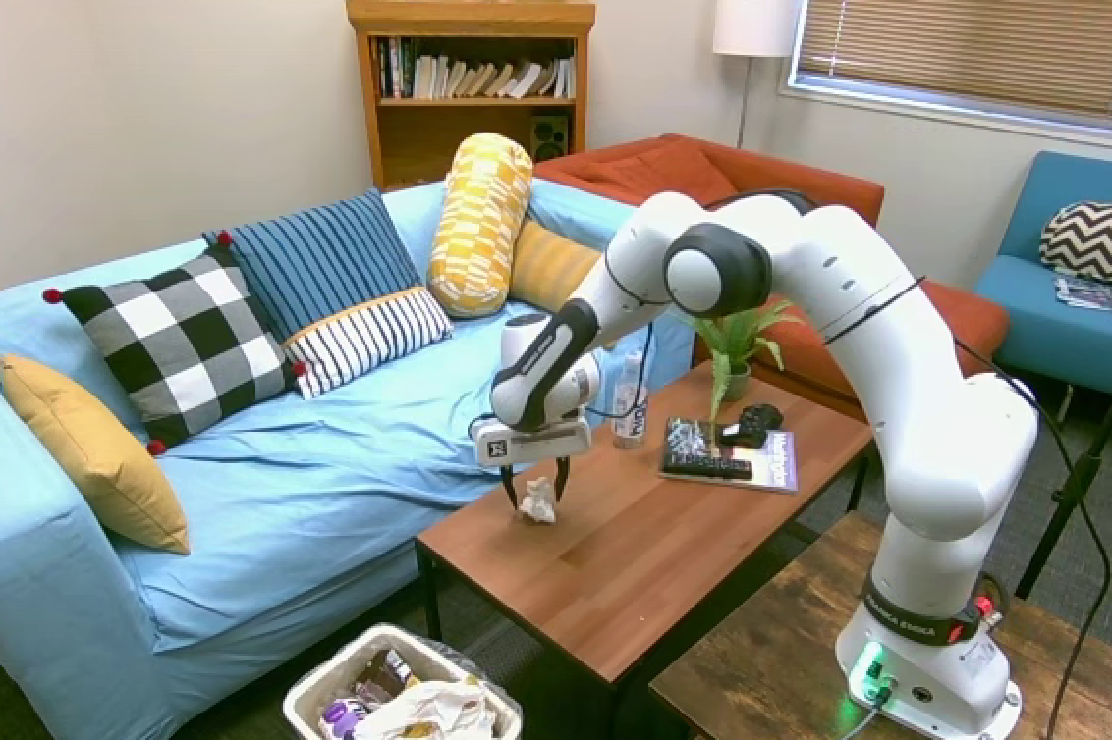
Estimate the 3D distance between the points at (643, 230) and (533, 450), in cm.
49.0
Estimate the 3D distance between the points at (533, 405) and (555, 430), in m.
0.22
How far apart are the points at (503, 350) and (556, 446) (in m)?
0.20
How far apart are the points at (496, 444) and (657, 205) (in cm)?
52.2
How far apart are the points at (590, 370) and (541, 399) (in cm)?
12.0
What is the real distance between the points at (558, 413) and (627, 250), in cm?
28.4
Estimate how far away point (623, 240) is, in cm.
97.0
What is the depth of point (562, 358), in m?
1.04
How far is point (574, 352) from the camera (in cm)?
102.8
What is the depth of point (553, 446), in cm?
132.5
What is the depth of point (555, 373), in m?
1.06
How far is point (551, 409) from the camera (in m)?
1.13
